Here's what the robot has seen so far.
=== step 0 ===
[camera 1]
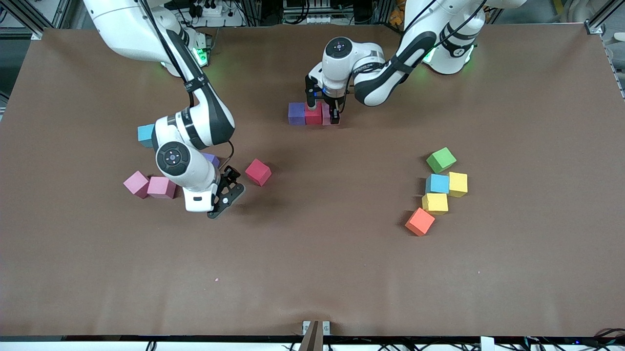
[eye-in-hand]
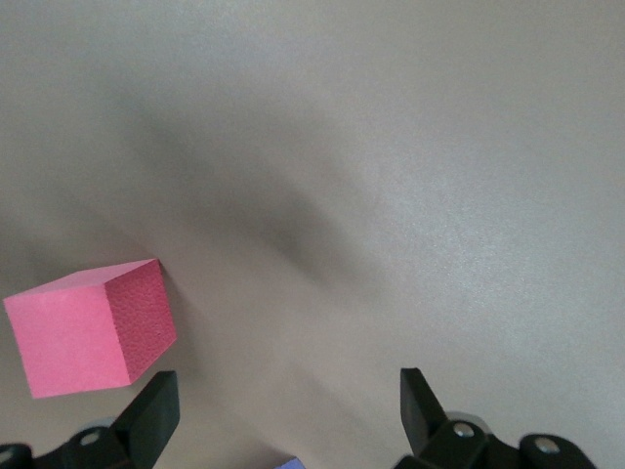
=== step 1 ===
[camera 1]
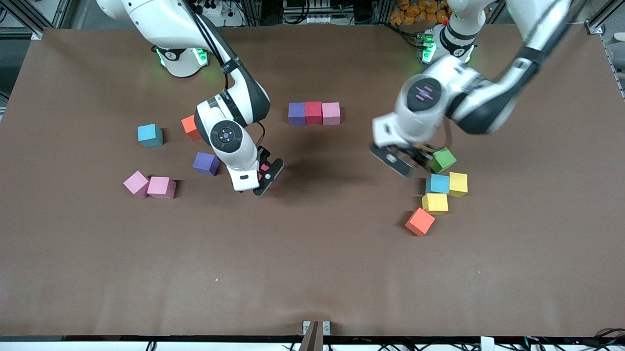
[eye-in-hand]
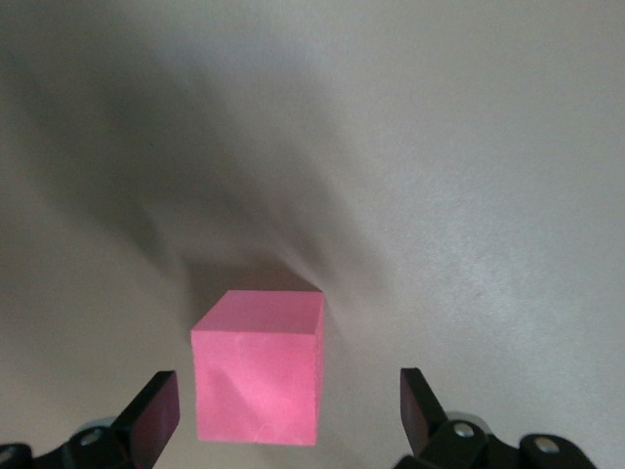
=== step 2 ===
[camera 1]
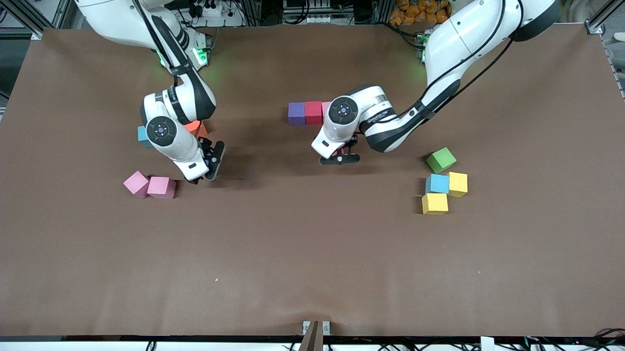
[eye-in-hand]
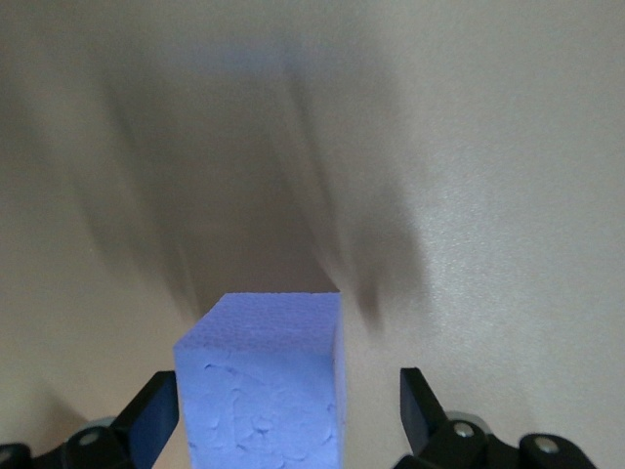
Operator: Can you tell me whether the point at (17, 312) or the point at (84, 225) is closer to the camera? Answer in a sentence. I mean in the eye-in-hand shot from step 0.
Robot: The point at (17, 312) is the nearer one.
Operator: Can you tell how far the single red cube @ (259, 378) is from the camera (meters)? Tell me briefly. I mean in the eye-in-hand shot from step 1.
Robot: About 0.178m from the camera.
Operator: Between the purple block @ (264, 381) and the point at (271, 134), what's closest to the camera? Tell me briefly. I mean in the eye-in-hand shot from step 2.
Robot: Closer: the purple block @ (264, 381)
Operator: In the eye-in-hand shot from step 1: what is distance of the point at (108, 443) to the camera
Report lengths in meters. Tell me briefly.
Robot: 0.100m, roughly.
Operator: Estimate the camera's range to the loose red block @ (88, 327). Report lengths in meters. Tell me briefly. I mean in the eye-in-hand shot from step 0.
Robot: Close to 0.201m.
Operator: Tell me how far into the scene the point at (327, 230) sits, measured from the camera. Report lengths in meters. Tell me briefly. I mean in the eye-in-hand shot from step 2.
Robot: About 0.179m.
